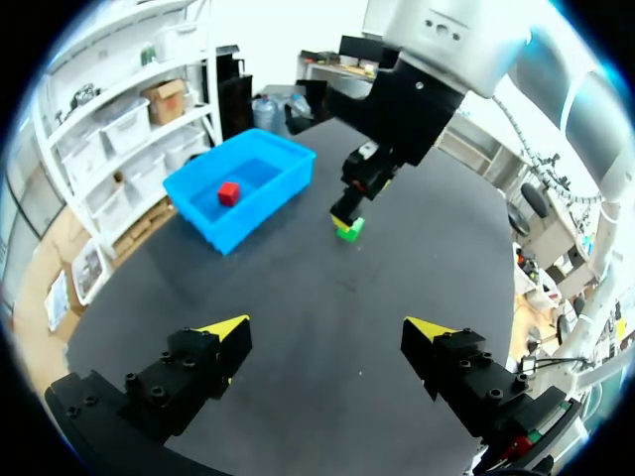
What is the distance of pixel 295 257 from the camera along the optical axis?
0.994 ft

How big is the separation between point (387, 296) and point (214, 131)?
1537 millimetres

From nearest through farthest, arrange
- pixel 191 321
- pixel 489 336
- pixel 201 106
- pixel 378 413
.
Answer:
pixel 378 413 < pixel 191 321 < pixel 489 336 < pixel 201 106

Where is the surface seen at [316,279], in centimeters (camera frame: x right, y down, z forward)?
(-1.5, 5.1, 28.8)

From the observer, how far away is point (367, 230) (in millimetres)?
356

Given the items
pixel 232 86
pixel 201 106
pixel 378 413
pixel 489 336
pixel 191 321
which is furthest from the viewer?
pixel 232 86

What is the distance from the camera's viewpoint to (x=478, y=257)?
36.9cm

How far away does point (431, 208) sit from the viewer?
0.429 m

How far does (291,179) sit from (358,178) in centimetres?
19.9

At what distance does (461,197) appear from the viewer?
488 millimetres

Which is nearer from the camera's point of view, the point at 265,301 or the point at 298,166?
the point at 265,301

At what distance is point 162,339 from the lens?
0.191 metres

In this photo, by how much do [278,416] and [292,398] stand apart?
31 mm

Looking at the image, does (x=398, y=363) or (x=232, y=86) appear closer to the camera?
(x=398, y=363)

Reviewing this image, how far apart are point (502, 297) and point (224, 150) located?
2.114 ft

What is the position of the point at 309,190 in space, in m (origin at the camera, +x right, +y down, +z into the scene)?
(-0.033, -0.099, 0.392)

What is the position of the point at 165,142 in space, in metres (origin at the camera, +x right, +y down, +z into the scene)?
(-1.141, -0.711, 1.025)

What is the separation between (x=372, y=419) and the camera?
18.4 cm

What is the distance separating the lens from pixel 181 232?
293mm

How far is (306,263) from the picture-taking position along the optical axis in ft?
0.985

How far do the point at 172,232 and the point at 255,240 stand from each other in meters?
0.159

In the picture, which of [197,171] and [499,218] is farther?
[499,218]

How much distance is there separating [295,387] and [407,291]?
0.692 feet
